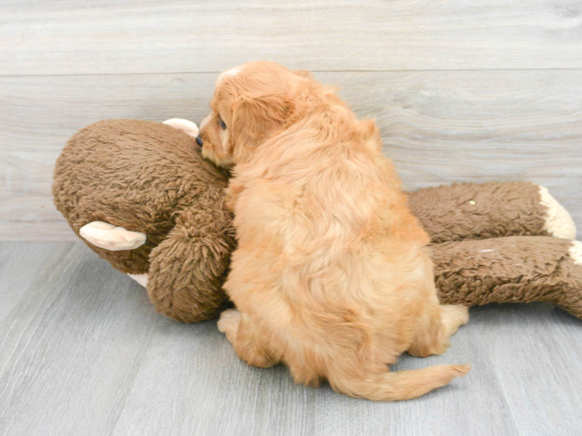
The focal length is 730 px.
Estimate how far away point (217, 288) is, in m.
0.672
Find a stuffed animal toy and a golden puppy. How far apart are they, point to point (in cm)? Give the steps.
Stuffed animal toy: pixel (195, 229), depth ≈ 65.5 cm
Golden puppy: pixel (323, 241), depth ≈ 58.3 cm
Difference in the image plane ≈ 11.4 cm
Depth difference = 65.5 − 58.3 = 7.2 cm
Straight-line distance = √(difference in the image plane² + depth difference²) = √(11.4² + 7.2²) = 13.5 cm
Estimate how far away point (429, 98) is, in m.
0.759
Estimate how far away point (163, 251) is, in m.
0.659
